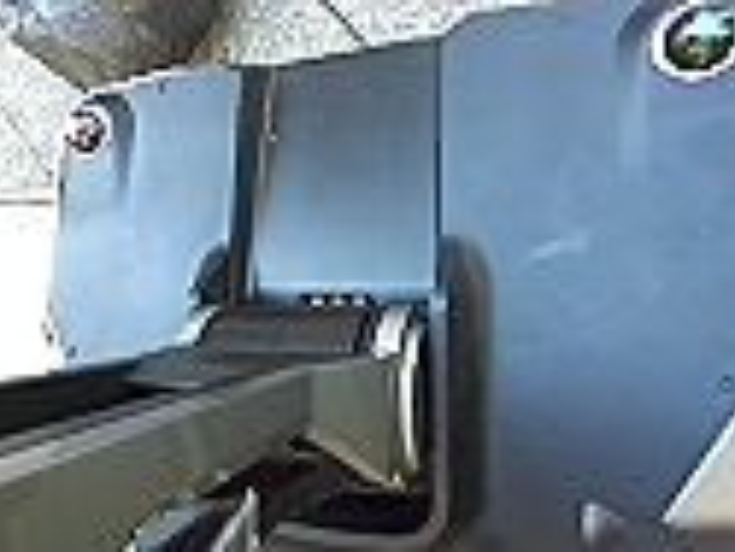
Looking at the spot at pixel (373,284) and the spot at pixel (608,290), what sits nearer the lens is the spot at pixel (608,290).
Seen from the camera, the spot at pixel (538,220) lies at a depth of 395 millimeters.
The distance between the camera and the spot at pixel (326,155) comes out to 491 millimeters.
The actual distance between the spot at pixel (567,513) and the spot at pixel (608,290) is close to 153 millimeters.
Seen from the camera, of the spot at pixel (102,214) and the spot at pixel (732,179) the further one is the spot at pixel (102,214).
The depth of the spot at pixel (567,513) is 359 millimeters.
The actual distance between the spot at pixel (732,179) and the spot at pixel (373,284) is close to 259 millimeters.
